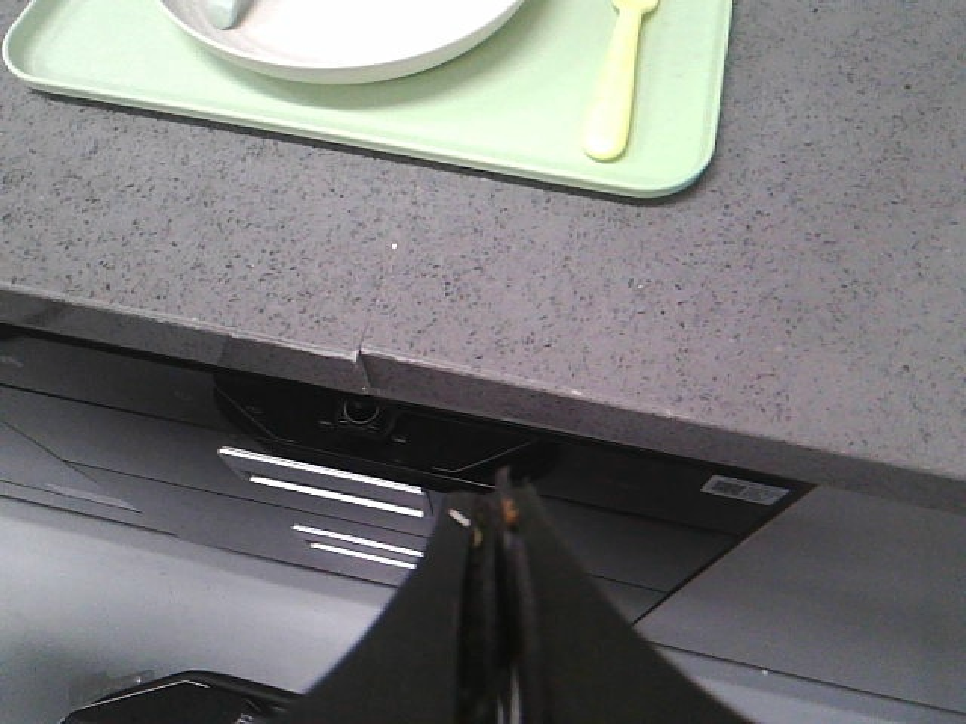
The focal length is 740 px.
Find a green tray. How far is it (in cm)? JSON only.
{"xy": [501, 109], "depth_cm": 38.9}
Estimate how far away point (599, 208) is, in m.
0.360
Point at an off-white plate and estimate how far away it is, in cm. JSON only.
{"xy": [313, 41], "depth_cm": 41.2}
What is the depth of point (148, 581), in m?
1.092
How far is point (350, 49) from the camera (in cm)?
40.9
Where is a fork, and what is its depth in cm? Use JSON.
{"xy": [612, 106], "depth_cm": 38.3}
